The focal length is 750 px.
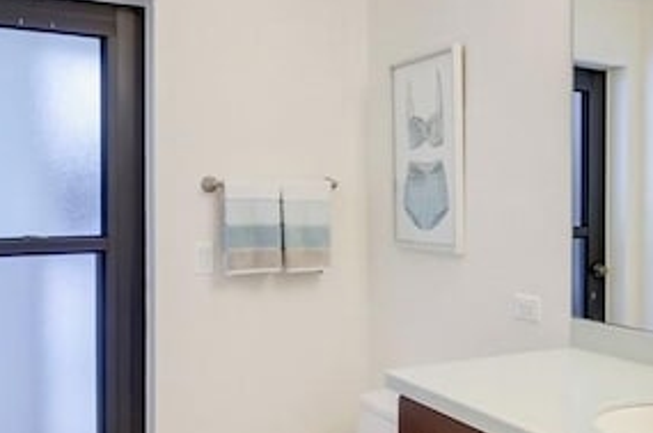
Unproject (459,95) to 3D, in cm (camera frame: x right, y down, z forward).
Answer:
(43, -39, 237)

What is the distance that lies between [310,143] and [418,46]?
569mm

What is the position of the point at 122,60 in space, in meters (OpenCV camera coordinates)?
(-0.69, -0.55, 2.76)

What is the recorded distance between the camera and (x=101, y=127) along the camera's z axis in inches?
108

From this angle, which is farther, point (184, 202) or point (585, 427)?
point (184, 202)

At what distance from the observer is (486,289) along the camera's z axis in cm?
231

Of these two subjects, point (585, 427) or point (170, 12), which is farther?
point (170, 12)

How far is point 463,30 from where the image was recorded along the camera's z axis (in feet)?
7.83

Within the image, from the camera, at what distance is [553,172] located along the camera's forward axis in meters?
2.02

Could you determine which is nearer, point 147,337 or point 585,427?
point 585,427

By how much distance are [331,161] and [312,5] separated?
0.60 metres

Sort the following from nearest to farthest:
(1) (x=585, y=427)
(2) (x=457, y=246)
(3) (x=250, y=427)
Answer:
1. (1) (x=585, y=427)
2. (2) (x=457, y=246)
3. (3) (x=250, y=427)

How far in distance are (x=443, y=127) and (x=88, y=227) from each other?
4.16ft

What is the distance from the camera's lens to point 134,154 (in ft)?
9.11

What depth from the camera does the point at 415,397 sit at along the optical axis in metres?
1.60

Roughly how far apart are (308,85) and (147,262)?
0.87m

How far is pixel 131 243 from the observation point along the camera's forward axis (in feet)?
9.11

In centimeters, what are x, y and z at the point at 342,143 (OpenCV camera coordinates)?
(8, -29, 296)

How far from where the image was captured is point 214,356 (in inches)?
109

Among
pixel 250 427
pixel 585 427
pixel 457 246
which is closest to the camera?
pixel 585 427

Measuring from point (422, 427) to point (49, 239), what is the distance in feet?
5.25

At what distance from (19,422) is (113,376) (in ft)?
1.01

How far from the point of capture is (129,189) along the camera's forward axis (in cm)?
276
